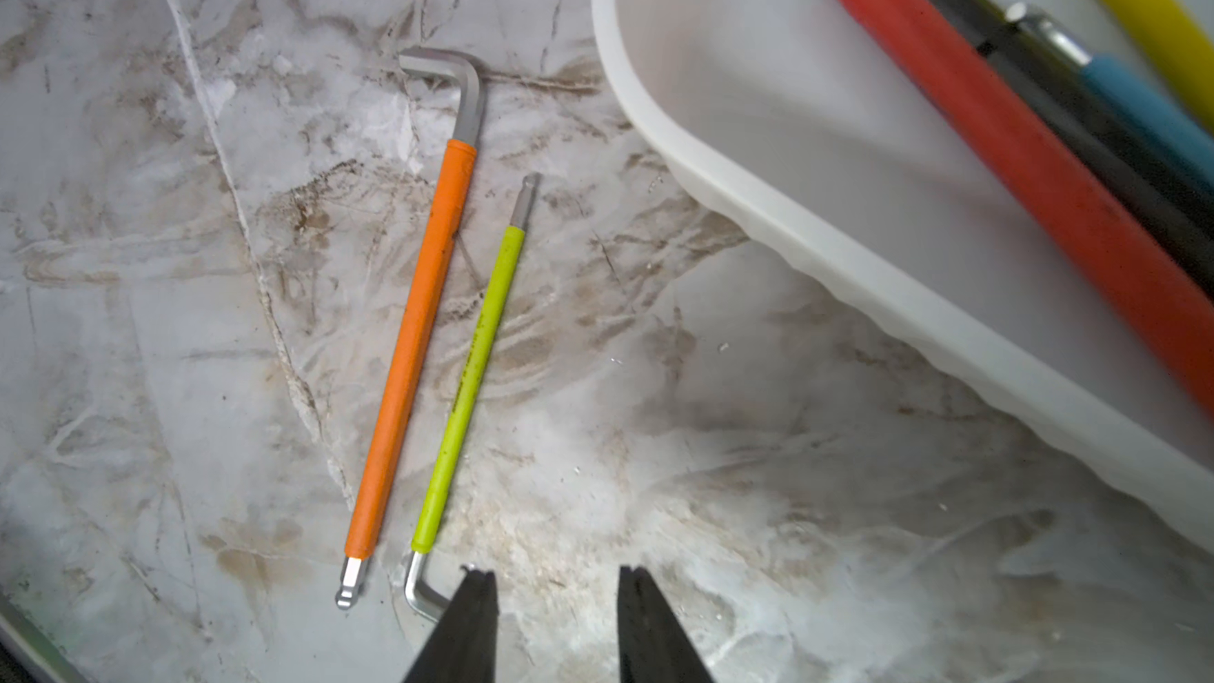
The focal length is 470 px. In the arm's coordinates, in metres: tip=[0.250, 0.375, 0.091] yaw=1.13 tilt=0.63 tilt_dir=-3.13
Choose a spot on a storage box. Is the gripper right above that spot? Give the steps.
Storage box: at (766, 189)
Going straight down, the gripper lands at: (623, 501)
Offset right in the picture: about 0.041 m
Offset up in the picture: about 0.077 m
Picture right, in the arm's axes = (cos(yaw), sin(yaw)) = (cos(1.13), sin(1.13)) = (0.427, 0.904)
Picture up, in the arm's axes = (-sin(yaw), cos(yaw)) = (-0.904, 0.427)
Move = offset right * picture right + offset up * picture up = 0.041 * (0.427, 0.904) + 0.077 * (-0.904, 0.427) = (-0.052, 0.070) m
Goal = tip + move = (0.250, 0.375) + (-0.052, 0.070) = (0.198, 0.445) m
Length of the move = sqrt((-0.052)^2 + 0.070^2) = 0.087 m
Lined up (within 0.02 m)? 0.087 >= 0.02, so no
